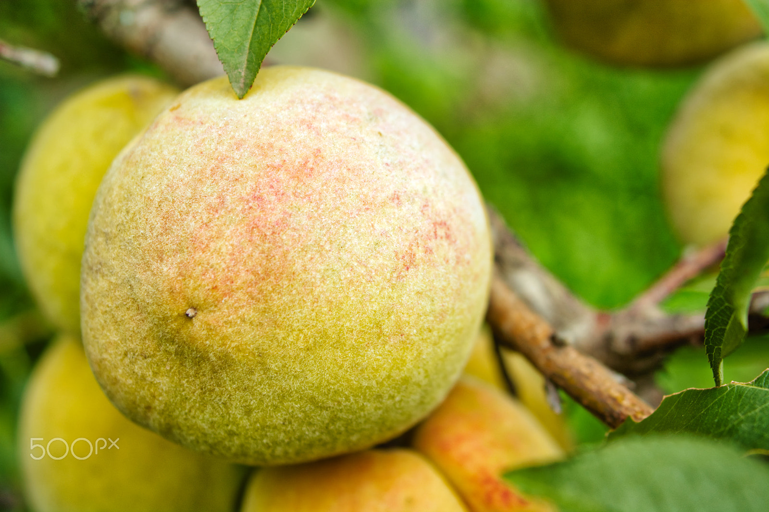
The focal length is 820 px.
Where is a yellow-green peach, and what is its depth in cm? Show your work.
Location: (284, 270)
Edge pixels: (87, 350), (477, 190)
Apparent span = √((477 - 87)² + (350 - 190)²) = 422 px
Physical span ≈ 7.0 cm
Depth = focal length × physical span / apparent span = 820 × 7.0 / 422 = 13.6 cm
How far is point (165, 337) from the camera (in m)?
0.134
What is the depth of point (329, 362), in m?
0.133
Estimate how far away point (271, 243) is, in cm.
13.1
